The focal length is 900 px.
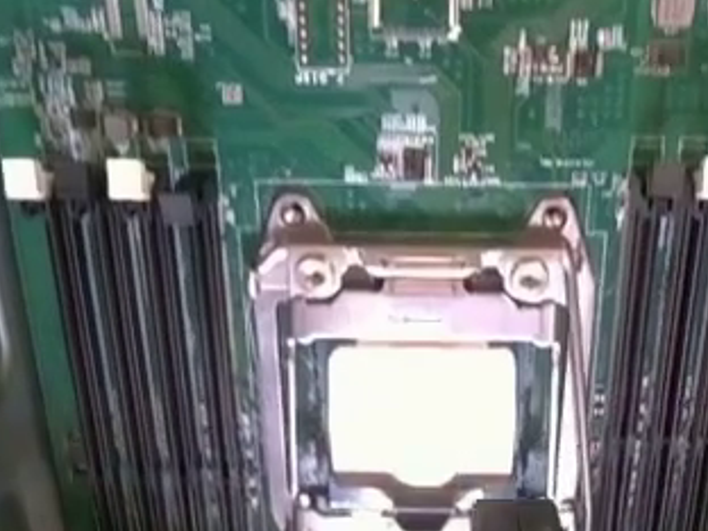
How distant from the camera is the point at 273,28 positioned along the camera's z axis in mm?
180

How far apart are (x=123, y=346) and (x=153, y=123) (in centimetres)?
5.2

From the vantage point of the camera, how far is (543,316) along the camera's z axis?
19.1 cm

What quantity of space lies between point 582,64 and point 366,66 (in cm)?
4.3

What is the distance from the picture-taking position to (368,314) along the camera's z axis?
0.194 m

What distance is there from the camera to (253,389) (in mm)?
213

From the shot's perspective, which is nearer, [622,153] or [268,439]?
[622,153]

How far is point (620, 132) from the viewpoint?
0.593 ft

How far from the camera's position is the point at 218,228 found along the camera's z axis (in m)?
0.197

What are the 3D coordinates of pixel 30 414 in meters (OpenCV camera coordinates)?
(-0.075, 0.035, 0.217)

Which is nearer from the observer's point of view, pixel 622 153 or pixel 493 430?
pixel 622 153

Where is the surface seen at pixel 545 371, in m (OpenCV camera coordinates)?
(0.043, 0.024, 0.198)

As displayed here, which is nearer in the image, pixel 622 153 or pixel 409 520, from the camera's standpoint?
pixel 622 153

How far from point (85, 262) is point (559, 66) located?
10.9 cm

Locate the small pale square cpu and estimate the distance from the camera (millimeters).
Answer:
(425, 411), 202 millimeters

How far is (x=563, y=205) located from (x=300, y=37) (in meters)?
0.064

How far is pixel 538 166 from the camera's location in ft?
0.608

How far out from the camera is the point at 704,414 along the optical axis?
201 millimetres

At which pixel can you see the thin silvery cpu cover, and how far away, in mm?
[420, 268], 192 mm
